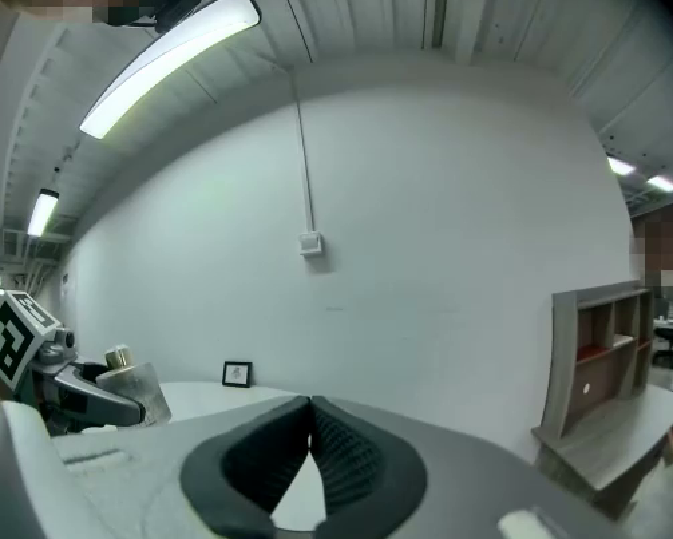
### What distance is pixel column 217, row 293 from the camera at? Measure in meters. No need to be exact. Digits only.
0.87

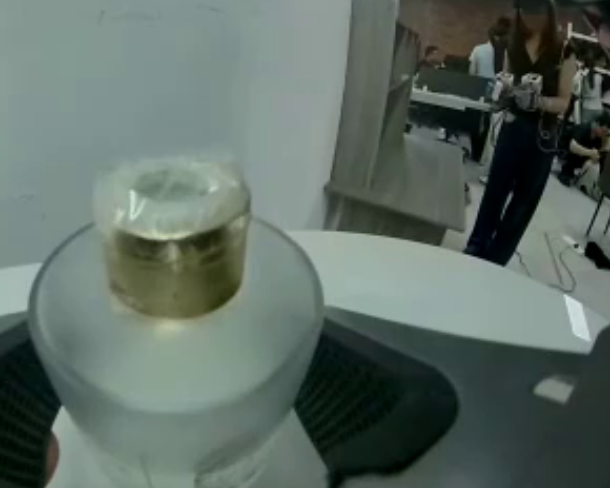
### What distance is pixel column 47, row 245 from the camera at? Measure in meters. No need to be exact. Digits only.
0.25

